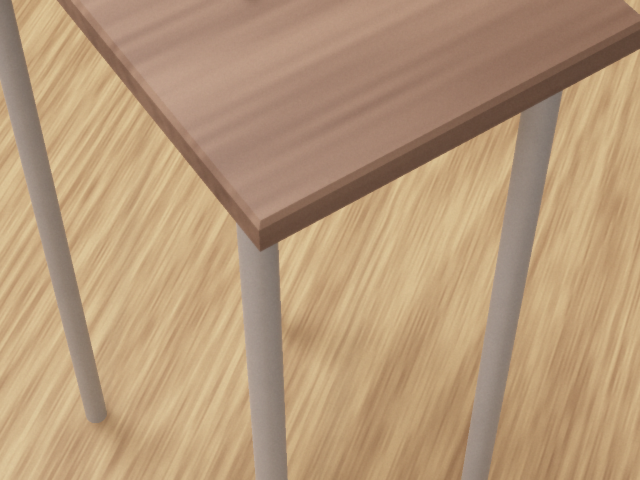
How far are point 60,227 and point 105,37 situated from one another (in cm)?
17.8

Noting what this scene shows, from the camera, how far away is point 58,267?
1.496ft

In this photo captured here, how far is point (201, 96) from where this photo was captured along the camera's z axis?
0.263 m

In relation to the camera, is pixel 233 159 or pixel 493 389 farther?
pixel 493 389

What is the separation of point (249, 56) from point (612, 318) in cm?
32.4

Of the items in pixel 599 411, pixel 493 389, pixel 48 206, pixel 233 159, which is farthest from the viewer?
pixel 599 411

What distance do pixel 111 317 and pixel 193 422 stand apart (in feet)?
0.187

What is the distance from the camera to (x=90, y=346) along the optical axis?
0.498m

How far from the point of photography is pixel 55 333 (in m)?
0.557

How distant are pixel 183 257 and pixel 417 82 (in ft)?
1.062

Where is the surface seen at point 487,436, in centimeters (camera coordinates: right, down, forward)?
(4.7, 5.5, 40.9)

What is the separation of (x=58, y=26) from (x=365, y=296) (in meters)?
0.199

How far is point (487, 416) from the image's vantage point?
400 millimetres

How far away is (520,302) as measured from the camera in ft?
1.177

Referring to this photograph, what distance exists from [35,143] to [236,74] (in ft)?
0.518

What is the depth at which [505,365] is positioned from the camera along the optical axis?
14.98 inches

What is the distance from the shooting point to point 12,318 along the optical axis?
561 mm

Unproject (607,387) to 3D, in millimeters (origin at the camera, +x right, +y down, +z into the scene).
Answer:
(106, 55, 542)

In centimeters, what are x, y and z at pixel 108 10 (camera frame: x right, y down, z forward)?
(-4.0, -4.3, 27.6)

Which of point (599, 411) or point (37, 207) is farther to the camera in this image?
point (599, 411)

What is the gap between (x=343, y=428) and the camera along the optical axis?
0.532m

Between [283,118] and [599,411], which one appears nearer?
[283,118]

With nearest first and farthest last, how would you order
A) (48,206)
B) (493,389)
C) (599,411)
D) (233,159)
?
(233,159)
(493,389)
(48,206)
(599,411)
